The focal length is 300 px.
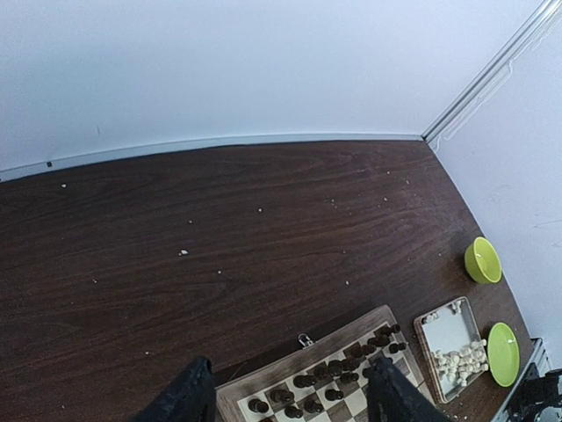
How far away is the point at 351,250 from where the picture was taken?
491 mm

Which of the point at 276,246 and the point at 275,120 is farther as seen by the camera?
the point at 275,120

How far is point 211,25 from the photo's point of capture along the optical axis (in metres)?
0.316

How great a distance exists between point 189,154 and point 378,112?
0.445 m

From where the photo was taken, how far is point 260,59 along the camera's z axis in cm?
40.1

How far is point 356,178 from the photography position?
0.589 meters

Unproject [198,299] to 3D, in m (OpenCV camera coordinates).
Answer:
(-0.115, 0.101, 0.358)

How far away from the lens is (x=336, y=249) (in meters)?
0.481

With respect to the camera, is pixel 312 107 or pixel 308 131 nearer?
pixel 312 107

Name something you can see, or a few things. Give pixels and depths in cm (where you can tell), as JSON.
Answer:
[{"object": "plate", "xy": [502, 352], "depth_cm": 50.8}, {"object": "bowl", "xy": [482, 258]}]

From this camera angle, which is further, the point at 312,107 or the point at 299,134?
the point at 299,134

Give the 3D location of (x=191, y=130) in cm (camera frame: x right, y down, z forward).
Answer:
(-16.5, -15.3, 47.2)

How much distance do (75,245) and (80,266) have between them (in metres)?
0.032

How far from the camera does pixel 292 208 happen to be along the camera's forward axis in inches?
19.17

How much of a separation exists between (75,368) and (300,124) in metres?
0.564

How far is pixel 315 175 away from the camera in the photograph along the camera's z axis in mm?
546

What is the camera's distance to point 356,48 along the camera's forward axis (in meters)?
0.447

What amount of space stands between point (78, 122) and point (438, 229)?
729 millimetres
